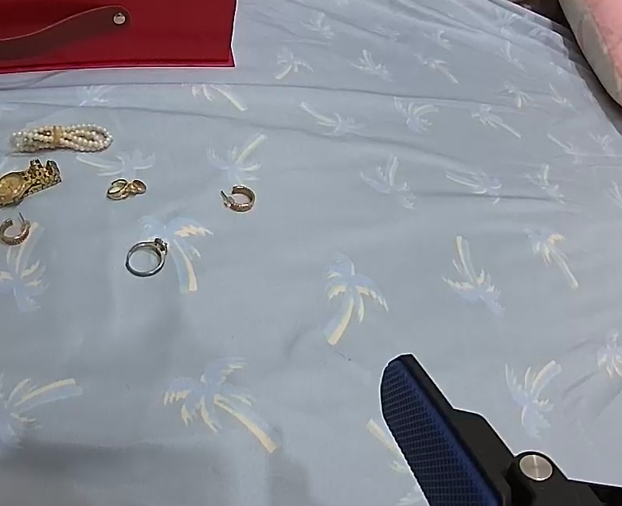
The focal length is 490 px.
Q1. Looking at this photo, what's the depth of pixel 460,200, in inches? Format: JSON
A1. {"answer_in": 13.7}

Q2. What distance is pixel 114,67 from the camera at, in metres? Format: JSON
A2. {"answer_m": 0.374}

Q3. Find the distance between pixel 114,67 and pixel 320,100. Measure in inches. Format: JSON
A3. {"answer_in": 7.0}

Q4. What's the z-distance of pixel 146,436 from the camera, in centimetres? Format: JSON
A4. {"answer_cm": 19.4}

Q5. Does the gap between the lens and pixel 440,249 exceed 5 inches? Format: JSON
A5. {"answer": true}

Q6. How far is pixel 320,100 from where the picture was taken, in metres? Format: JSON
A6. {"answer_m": 0.396}

